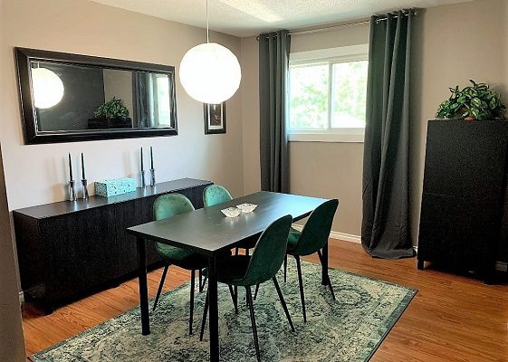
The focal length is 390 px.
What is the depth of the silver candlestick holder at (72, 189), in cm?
331.8
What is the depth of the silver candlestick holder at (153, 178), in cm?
397.5
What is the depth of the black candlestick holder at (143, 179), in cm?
389.8
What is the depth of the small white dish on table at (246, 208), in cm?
287.7
